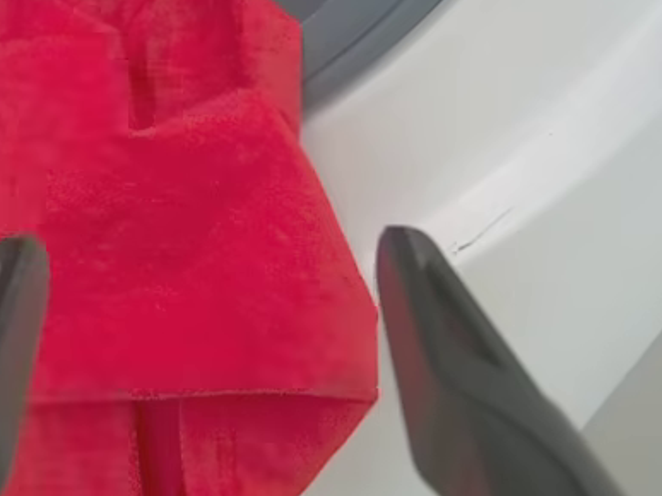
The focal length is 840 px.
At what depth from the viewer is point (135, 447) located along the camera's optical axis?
26.8 centimetres

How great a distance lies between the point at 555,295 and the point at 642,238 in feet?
0.126

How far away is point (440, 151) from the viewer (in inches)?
11.48

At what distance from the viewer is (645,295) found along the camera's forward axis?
0.351 m

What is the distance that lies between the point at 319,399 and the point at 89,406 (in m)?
0.072

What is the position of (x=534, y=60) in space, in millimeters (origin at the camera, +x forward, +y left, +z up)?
(275, -66, 61)

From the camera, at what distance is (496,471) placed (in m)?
0.077

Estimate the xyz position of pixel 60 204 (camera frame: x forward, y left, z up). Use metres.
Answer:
(0.211, 0.070, 0.011)

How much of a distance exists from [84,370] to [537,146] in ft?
0.551

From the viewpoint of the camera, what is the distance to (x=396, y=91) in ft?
0.891

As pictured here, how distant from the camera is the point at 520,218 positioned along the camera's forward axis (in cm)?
30.1

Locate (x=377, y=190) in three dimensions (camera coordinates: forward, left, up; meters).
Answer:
(0.298, -0.016, 0.020)

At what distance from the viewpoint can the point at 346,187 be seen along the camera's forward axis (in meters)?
0.294

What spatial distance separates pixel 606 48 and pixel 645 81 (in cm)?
1.6

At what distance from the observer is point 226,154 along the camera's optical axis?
0.218 m

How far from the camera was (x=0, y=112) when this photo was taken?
21.2 cm
